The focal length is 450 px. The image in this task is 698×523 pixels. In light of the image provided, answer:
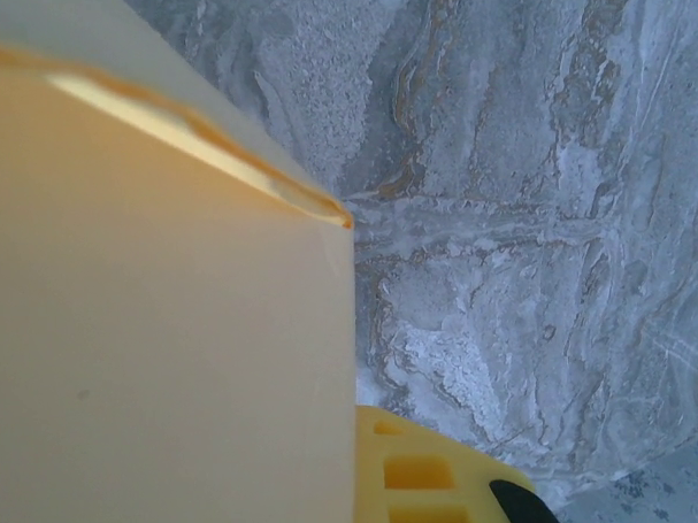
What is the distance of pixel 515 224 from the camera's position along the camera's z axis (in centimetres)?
29.1

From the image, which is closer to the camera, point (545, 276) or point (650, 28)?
point (650, 28)

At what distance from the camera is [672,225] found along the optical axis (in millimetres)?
329

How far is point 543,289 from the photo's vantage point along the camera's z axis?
32.0cm

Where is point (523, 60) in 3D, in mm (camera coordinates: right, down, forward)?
(96, -110, 246)

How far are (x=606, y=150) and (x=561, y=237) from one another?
0.201ft

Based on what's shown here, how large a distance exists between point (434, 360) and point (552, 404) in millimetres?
134

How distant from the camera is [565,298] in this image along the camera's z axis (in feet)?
1.08

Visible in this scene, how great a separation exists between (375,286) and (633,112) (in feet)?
0.64

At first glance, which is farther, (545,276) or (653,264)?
(653,264)

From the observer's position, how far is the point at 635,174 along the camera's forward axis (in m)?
0.30

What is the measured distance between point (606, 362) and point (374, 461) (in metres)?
0.38

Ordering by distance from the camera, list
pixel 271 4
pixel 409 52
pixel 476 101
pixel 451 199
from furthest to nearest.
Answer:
pixel 451 199, pixel 476 101, pixel 409 52, pixel 271 4

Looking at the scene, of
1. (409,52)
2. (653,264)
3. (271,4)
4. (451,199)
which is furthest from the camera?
(653,264)

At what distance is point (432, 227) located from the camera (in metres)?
0.28

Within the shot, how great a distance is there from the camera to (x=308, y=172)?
24.0 centimetres

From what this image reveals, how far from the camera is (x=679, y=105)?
0.937 feet

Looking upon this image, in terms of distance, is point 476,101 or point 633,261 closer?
point 476,101

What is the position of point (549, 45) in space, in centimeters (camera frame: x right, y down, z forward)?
(11.0, -11.9, 24.6)

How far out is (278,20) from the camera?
0.676ft

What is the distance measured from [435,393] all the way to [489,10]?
251mm

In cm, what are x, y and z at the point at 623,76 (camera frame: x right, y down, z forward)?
(16.3, -11.0, 26.6)

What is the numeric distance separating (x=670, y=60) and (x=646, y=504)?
1.484ft
